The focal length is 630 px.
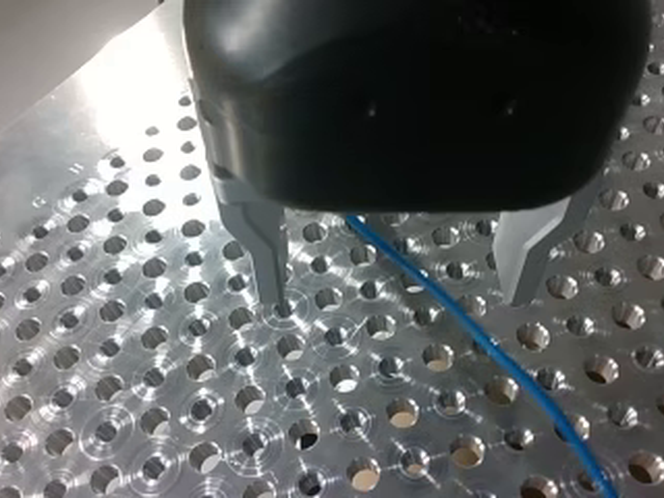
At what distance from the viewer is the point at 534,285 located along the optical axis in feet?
0.57

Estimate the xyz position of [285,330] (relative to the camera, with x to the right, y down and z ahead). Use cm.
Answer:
(-1.5, 2.6, 19.7)

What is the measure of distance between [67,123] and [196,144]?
0.06 metres

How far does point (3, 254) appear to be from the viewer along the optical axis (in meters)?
0.23

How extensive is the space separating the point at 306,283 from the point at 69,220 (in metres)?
0.10

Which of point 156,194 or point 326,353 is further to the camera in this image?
point 156,194

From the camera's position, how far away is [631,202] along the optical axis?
20.7 centimetres

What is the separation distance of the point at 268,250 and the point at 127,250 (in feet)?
0.28

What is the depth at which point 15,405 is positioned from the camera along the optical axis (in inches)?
7.75

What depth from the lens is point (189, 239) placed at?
226 millimetres

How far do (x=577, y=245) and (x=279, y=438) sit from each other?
11.1 centimetres

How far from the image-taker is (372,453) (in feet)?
0.56

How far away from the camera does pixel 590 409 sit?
16.9 cm

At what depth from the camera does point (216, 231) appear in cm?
22.6

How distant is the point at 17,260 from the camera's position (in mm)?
231

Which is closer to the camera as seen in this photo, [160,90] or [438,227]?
[438,227]

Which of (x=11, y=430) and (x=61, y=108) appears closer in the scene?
(x=11, y=430)

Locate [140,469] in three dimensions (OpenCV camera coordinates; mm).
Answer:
(-54, 62, 177)

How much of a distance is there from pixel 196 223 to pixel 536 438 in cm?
13.6

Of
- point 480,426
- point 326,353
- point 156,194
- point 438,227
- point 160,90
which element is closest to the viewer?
point 480,426

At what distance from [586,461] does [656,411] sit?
0.080 ft

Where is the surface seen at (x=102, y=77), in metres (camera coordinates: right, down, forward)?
(-0.103, -0.077, 0.289)

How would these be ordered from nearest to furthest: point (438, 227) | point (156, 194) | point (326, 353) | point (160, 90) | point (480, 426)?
point (480, 426)
point (326, 353)
point (438, 227)
point (156, 194)
point (160, 90)
